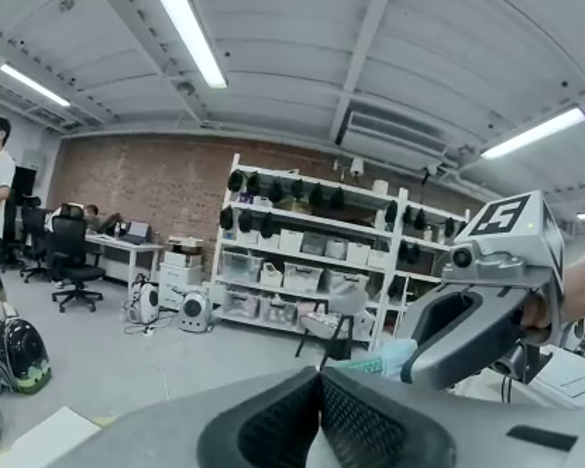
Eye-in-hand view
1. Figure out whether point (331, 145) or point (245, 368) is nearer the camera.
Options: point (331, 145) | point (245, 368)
point (245, 368)
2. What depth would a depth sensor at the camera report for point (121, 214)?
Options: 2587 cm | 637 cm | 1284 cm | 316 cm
316 cm
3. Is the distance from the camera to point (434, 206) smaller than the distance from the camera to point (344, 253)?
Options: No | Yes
No
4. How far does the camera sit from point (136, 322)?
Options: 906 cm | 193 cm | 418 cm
193 cm
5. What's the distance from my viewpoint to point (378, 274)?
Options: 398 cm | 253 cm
253 cm
